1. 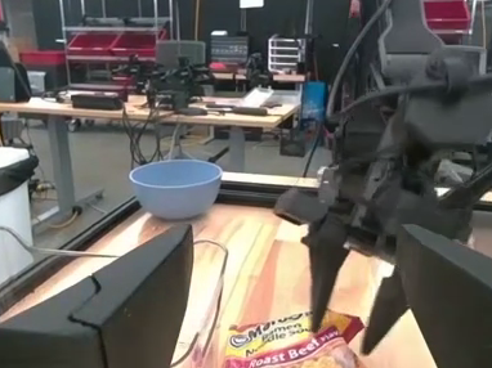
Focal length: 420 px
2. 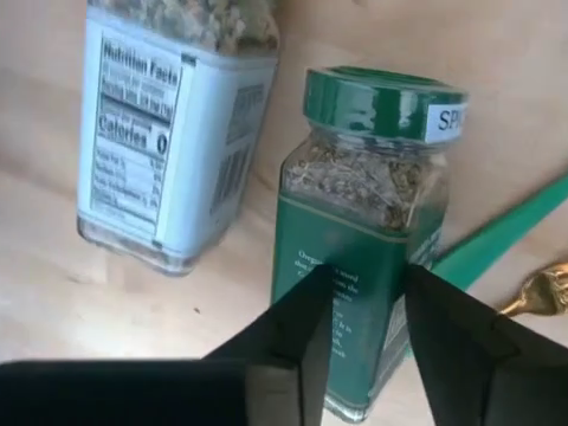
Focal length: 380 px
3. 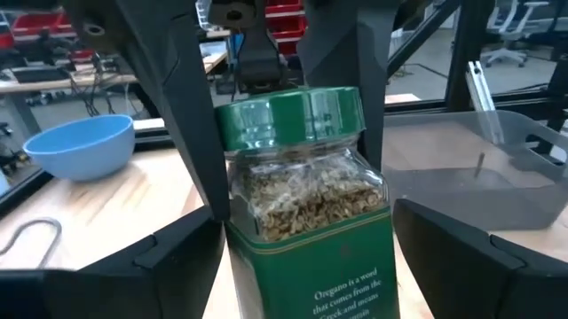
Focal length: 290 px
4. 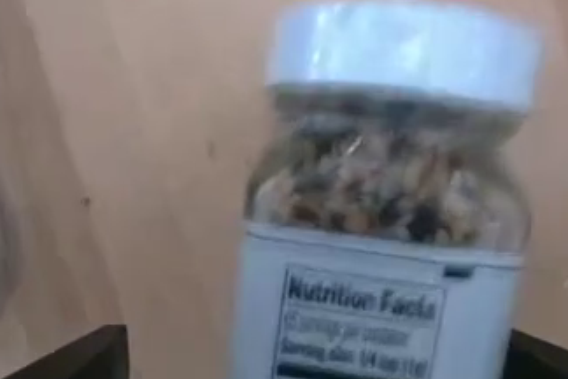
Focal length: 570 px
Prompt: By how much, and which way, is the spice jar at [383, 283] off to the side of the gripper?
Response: 0.007 m to the right.

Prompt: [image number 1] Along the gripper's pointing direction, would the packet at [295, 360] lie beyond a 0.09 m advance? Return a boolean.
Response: True

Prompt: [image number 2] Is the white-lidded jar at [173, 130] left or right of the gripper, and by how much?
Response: 0.053 m to the left.

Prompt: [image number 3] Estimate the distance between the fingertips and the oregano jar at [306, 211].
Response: 0.035 m.

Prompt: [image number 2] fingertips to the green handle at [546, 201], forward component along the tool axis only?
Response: 0.028 m.

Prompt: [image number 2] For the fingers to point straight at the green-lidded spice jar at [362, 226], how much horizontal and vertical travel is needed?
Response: 0.003 m to the left, 0.021 m up.

